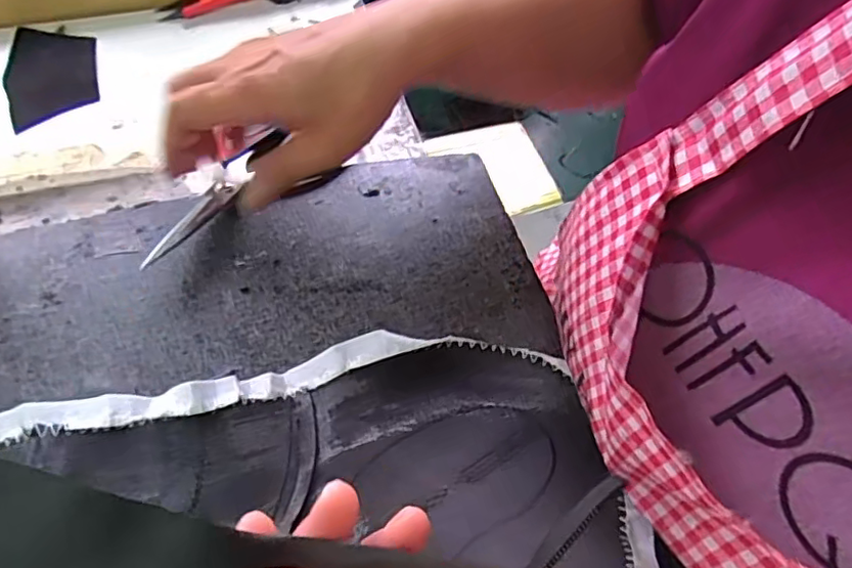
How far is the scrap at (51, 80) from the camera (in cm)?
46.1
